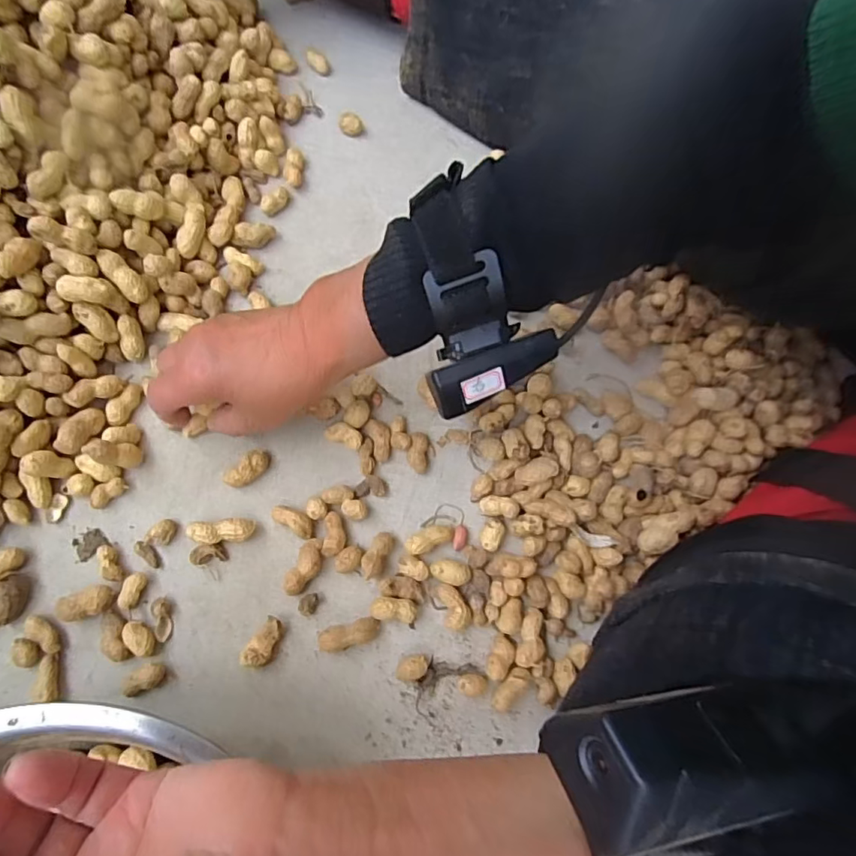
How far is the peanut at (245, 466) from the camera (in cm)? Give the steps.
Endpoints: (231, 487), (268, 451)
Real size ≈ 3.5 cm
Size in the image = √((268 - 231)² + (487 - 451)²) = 52 px
Focal length ≈ 530 px
Depth = focal length × real size / size in the image = 530 × 3.5 / 52 = 35.7 cm
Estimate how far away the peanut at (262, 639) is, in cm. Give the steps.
Endpoints: (281, 620), (247, 668)
Real size ≈ 3.6 cm
Size in the image = √((281 - 247)² + (668 - 620)²) = 59 px
Depth = focal length × real size / size in the image = 530 × 3.6 / 59 = 32.3 cm
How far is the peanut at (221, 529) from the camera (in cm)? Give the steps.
Endpoints: (185, 534), (258, 527)
Real size ≈ 4.7 cm
Size in the image = √((258 - 185)² + (534 - 527)²) = 73 px
Depth = focal length × real size / size in the image = 530 × 4.7 / 73 = 34.1 cm
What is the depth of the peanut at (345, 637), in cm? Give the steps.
Endpoints: (317, 645), (381, 626)
Real size ≈ 4.1 cm
Size in the image = √((381 - 317)² + (645 - 626)²) = 67 px
Depth = focal length × real size / size in the image = 530 × 4.1 / 67 = 32.4 cm
